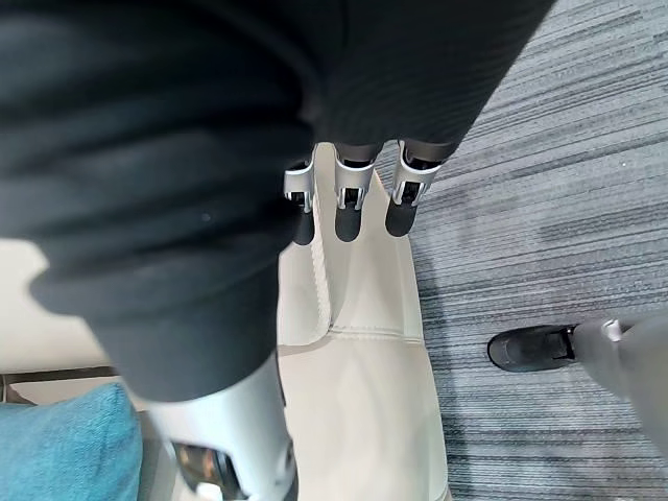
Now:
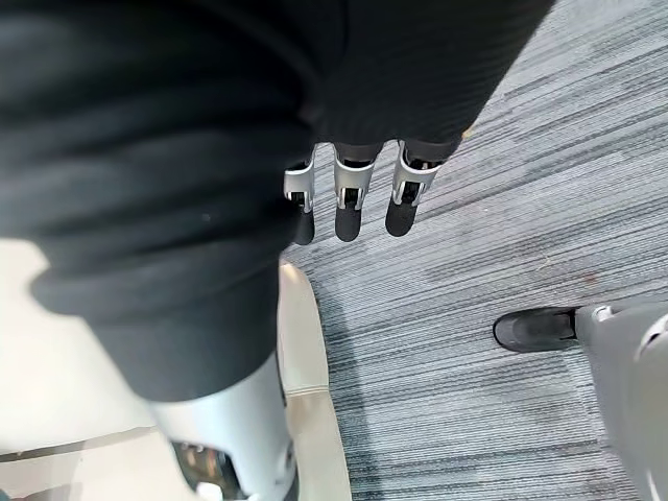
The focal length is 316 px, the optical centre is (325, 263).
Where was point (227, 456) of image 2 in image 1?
on the gripper
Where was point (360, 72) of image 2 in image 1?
on the gripper
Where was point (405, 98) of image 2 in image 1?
on the gripper
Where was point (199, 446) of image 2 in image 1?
on the gripper
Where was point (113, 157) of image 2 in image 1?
on the gripper
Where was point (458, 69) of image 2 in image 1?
on the gripper
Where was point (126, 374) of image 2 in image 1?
on the gripper
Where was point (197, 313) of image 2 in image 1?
on the gripper
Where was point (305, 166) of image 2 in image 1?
on the gripper
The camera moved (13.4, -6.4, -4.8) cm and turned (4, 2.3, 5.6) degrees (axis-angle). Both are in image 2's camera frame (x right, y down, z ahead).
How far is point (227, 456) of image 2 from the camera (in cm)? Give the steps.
In image 1: it moves with the camera, so can't triangulate
Depth ≈ 6.2 cm
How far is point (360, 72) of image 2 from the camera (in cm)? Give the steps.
In image 1: it moves with the camera, so can't triangulate
Depth ≈ 6.1 cm
